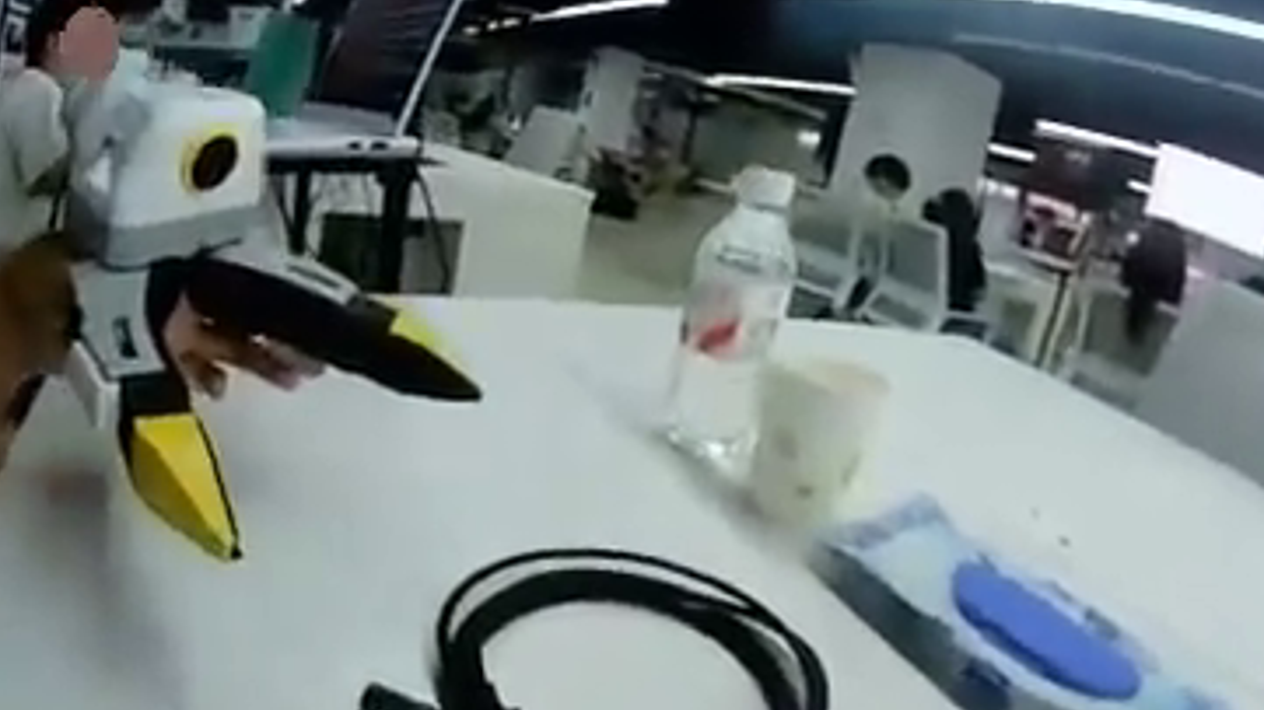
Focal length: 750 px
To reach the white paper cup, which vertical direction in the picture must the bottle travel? down
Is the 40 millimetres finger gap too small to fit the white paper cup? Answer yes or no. yes
